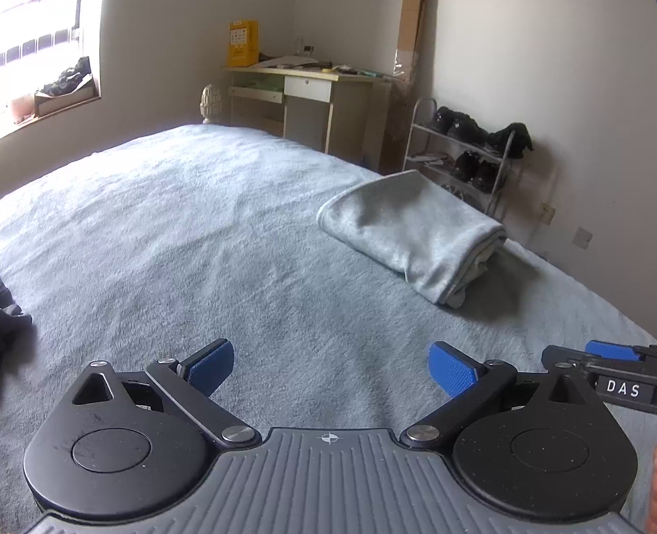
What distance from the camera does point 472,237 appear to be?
392mm

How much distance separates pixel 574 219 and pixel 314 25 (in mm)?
1712

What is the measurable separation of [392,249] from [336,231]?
8.8 cm

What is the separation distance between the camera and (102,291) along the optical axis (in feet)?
1.030

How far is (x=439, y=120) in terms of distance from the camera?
44.32 inches

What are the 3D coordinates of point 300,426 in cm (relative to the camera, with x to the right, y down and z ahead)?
(-2.3, 13.1, 23.3)

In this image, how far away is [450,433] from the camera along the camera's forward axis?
0.061m

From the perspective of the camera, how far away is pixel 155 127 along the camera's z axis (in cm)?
132.8

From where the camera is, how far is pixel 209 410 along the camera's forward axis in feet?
0.234

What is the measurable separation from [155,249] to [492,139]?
1.229 meters

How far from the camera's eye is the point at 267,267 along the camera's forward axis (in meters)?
0.379

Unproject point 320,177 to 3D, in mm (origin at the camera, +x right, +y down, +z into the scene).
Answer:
(-17, -186, 633)

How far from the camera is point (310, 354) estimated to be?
291mm

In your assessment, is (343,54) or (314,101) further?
(343,54)

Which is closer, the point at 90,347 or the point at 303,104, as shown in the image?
the point at 90,347

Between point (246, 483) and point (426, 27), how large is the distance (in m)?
1.670

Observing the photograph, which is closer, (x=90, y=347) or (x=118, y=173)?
(x=90, y=347)

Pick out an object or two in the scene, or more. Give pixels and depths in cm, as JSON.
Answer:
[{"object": "bed", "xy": [171, 213], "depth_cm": 46.2}]
